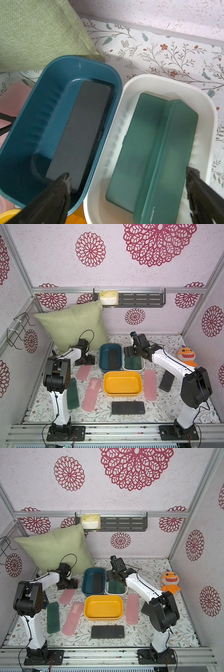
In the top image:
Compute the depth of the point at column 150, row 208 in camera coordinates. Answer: Close to 17.5cm.
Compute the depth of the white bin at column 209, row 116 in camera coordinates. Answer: Close to 19.3cm.
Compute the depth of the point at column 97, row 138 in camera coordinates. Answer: Close to 25.4cm.
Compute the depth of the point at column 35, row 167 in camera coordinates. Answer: Close to 27.7cm.
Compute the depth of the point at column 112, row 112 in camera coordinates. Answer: Close to 21.4cm.
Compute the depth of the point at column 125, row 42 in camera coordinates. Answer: Close to 33.2cm.
